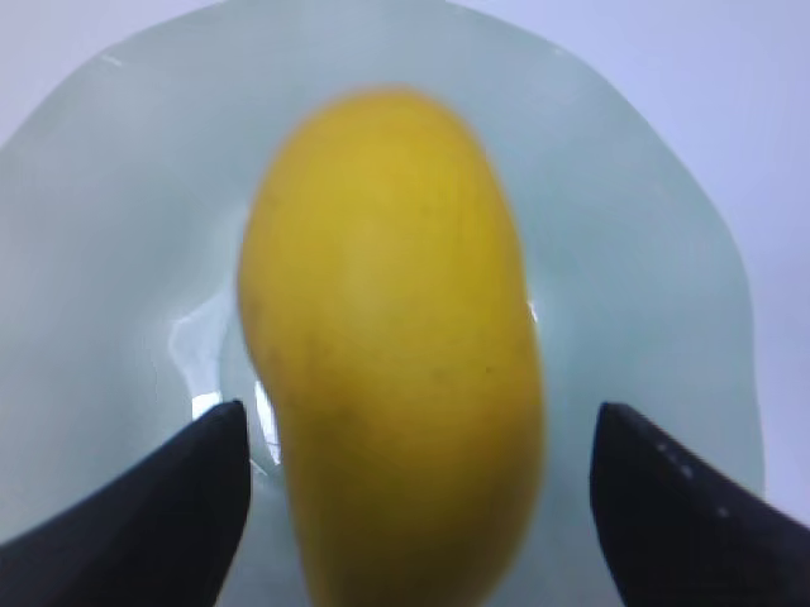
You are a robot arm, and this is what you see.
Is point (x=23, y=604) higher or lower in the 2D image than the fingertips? lower
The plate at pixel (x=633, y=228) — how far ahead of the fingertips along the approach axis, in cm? 7.5 cm
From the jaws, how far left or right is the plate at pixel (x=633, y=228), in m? 0.062 m right
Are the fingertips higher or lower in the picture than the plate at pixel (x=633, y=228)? lower
